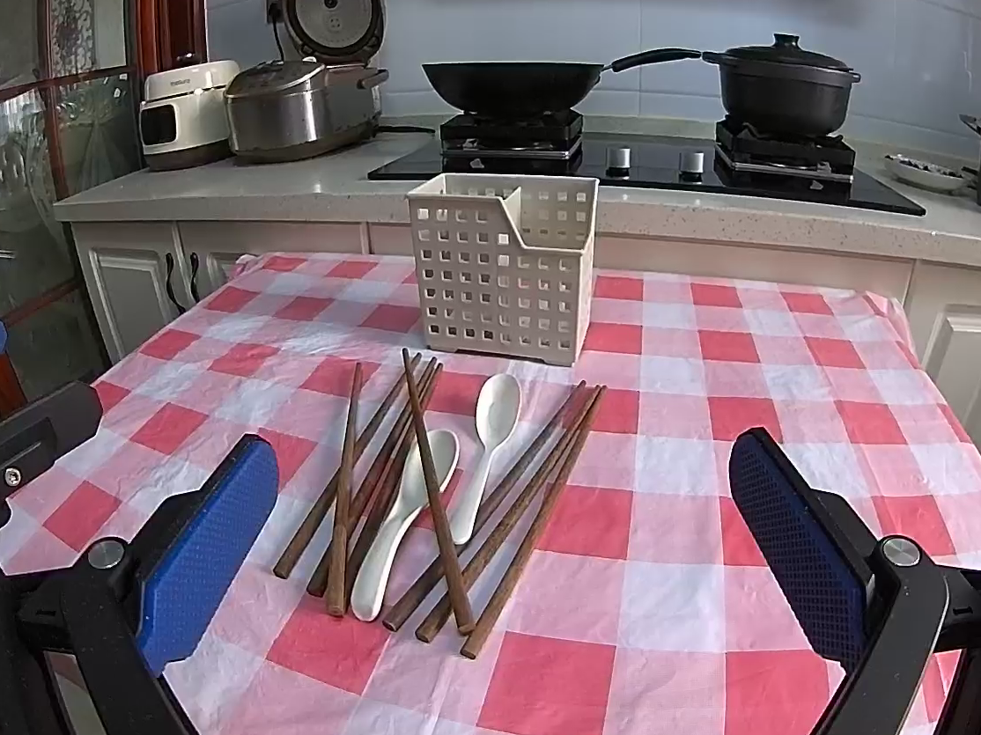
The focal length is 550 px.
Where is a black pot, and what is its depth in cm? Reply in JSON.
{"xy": [783, 89], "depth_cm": 69.4}
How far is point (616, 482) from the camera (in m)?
0.332
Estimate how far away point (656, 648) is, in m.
0.219
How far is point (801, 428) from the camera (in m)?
0.364
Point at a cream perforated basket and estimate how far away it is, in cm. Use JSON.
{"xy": [504, 248], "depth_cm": 43.2}
